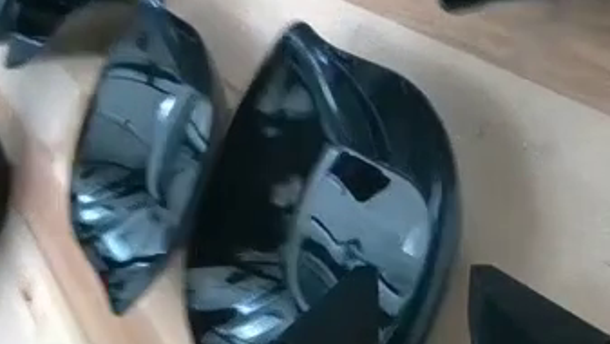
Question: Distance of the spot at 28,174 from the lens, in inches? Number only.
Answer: 13.6

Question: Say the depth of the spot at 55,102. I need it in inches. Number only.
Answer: 13.2

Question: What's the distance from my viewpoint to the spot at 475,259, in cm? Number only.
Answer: 13.3

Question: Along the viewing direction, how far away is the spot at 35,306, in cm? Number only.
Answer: 30.3

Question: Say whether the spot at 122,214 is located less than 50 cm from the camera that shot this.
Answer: yes

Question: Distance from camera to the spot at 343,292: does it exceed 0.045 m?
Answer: yes

